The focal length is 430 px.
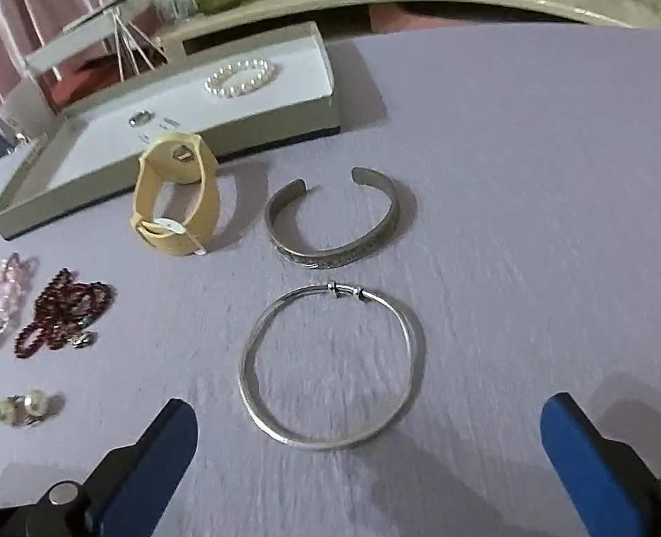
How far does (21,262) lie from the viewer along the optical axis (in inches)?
10.07

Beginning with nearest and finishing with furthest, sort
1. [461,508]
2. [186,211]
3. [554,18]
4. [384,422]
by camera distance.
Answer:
1. [461,508]
2. [384,422]
3. [186,211]
4. [554,18]

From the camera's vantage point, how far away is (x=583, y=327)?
150mm

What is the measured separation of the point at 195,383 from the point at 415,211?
5.19 inches

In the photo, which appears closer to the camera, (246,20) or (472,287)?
(472,287)

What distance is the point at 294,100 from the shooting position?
1.044 feet

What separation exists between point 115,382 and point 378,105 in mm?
242

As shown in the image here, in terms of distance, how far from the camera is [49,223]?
28.7cm

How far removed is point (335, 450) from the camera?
0.14 metres

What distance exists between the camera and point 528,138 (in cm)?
23.6

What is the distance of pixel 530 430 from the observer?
0.13 metres

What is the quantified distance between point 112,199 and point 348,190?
17.6 centimetres

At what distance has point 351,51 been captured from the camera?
37.3 centimetres

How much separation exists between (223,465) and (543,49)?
1.325 feet

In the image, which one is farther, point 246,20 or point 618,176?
point 246,20

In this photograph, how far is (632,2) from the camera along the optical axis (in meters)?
0.48

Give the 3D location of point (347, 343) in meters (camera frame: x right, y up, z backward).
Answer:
(0.006, -0.030, -0.170)

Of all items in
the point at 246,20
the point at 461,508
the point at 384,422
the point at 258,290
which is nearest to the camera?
the point at 461,508

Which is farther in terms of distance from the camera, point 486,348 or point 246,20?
point 246,20

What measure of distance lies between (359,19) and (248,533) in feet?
2.67

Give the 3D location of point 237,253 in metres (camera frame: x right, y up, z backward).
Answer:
(-0.047, 0.008, -0.216)

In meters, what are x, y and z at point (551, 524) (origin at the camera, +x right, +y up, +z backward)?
(0.069, -0.083, -0.107)

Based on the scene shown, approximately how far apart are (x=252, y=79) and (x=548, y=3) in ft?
1.51
